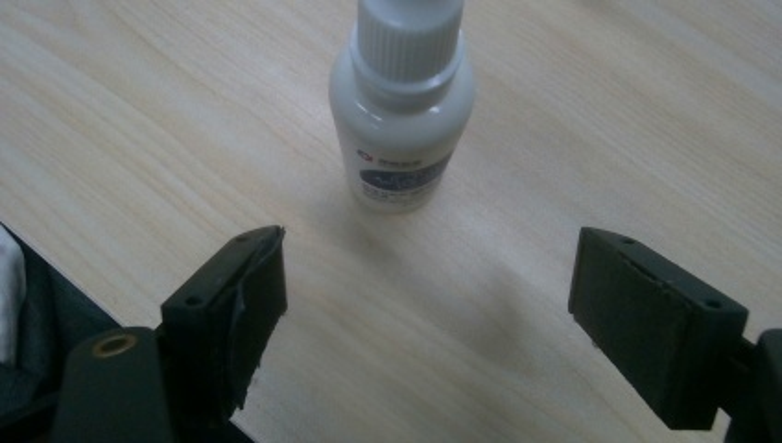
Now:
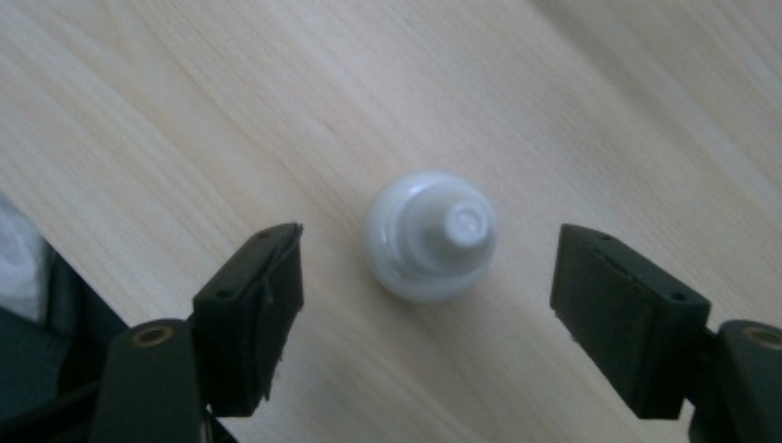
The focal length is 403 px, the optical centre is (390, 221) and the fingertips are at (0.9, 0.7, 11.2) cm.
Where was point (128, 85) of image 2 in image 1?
[87, 61]
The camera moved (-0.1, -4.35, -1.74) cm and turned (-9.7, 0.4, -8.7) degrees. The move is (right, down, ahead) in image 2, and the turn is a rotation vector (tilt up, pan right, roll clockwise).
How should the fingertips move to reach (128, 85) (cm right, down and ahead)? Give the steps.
Same point in image 1: (87, 61)
Lens distortion: small
Without the rotation = (87, 61) rotated by (9.7, -0.4, 8.7) degrees = (88, -77)
Parallax in y = -77 - 85 = -162 px
Pixels from centre = -77 - 221 = -298 px
Depth = (focal length * move down - pixels from centre * move ahead) / parallax = (403 * (-4.35) - (-298) * (-1.74)) / (-162) = (-1753.05 - 518.52) / (-162) = -2271.57 / (-162) = 14.0 cm
Right of the camera = (x - centre x) * depth / focal length = (128 - 390) * 14.0 / 403 = -9.1 cm
Down from the camera = (y - centre y) * depth / focal length = (85 - 221) * 14.0 / 403 = -4.7 cm
Offset = (right, down, depth) - fingertips = (-9.1, -4.7, 14.0) - (0.9, 0.7, 11.2) = (-10.0, -5.4, 2.8) cm
If I closed now, would that point be between the fingertips? no
